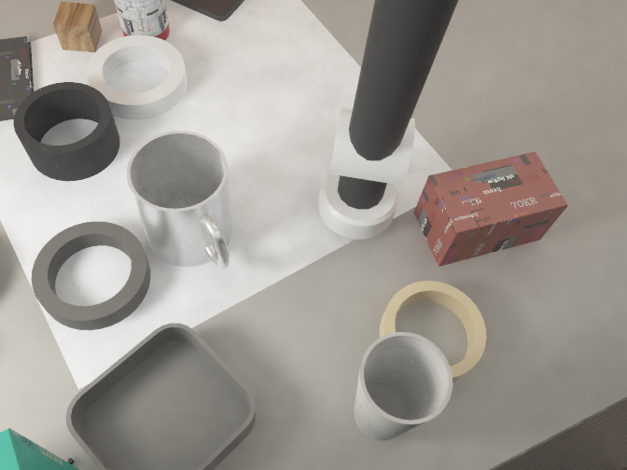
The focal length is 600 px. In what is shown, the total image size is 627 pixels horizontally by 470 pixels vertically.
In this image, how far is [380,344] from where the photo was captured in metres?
0.46

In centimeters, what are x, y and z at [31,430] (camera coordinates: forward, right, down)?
(51.2, -24.1, 16.7)

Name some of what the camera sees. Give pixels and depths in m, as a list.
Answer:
- box (488,207): 0.576 m
- cube (77,26): 0.699 m
- tray (163,407): 0.526 m

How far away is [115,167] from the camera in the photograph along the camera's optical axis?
65.2 centimetres

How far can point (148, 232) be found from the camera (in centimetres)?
56.4

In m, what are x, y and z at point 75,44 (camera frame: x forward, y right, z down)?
(0.723, -0.287, -0.230)

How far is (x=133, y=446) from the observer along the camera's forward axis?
50.9 cm

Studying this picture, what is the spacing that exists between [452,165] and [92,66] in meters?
0.43

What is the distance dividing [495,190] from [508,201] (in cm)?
1.7

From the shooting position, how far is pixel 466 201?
1.893 feet

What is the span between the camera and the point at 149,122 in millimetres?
686

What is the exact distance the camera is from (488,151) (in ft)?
2.30

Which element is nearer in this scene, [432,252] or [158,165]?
[158,165]

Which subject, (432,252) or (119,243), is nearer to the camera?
(119,243)

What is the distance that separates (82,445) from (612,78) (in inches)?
29.28

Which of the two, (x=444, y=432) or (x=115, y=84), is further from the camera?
(x=115, y=84)

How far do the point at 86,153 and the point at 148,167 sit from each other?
0.296 feet

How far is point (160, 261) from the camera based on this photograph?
0.60 m
